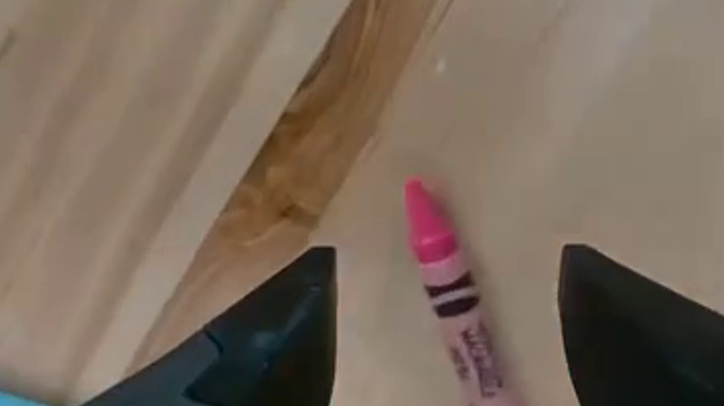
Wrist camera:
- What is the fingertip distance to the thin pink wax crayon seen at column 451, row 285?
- 0.9 centimetres.
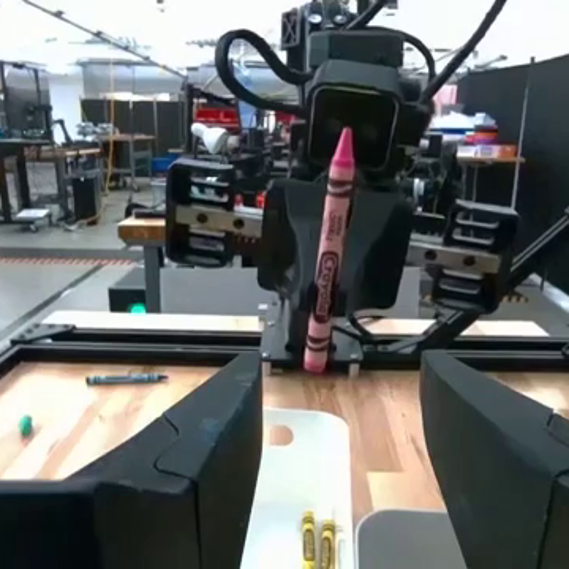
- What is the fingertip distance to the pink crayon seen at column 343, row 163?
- 9.6 centimetres.
